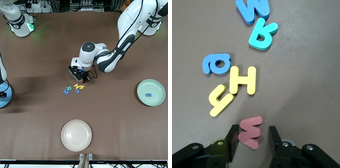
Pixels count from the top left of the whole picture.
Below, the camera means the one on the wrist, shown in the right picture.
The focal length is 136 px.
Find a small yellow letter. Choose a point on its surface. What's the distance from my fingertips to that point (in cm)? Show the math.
Where the fingertips would meet: at (254, 136), depth: about 16.4 cm
Small yellow letter: at (221, 101), depth: about 15.3 cm
Ahead = object depth - fingertip depth = 15.3 - 16.4 = -1.1 cm
Right of the fingertips: about -3.6 cm
Down from the fingertips: about -4.4 cm
Total distance = sqrt(ahead^2 + right^2 + down^2) = sqrt((-1.1)^2 + (-3.6)^2 + (-4.4)^2) = 5.8 cm
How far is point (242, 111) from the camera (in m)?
0.158
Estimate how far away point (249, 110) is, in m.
0.158
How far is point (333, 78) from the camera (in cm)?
15.5
